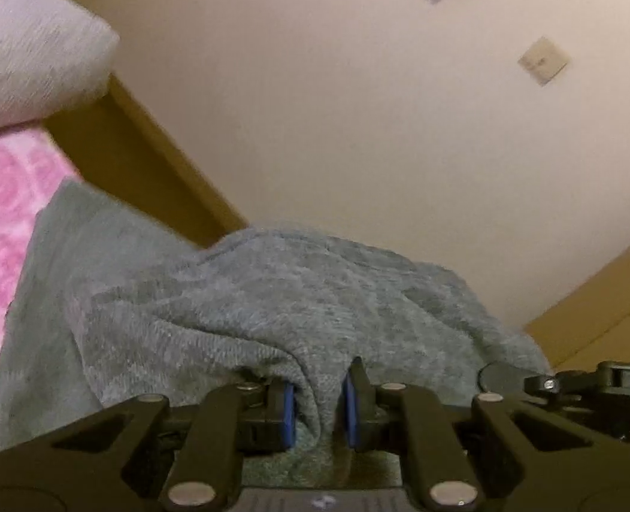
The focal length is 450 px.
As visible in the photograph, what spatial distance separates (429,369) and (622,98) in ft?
3.507

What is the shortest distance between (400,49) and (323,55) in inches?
8.73

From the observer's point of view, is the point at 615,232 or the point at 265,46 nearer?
the point at 615,232

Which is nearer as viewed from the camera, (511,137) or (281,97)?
(511,137)

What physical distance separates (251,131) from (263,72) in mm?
188

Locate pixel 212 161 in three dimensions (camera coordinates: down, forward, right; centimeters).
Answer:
(-31.5, 143.7, -34.3)

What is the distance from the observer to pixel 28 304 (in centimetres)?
18.7

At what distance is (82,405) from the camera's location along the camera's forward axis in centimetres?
17.5

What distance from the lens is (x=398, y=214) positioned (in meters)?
1.224

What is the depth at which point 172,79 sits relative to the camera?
1.400 meters

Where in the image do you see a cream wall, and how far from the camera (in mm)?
(332,85), 1176 mm

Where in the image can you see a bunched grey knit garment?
[308, 295]

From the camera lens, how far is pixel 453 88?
3.415 feet

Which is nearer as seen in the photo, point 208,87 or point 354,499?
point 354,499

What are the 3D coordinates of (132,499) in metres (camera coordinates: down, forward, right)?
(0.036, 0.056, -0.027)

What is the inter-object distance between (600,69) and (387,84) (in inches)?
22.17

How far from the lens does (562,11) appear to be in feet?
2.767

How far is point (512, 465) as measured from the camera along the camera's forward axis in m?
0.066

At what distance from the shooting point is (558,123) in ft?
3.117
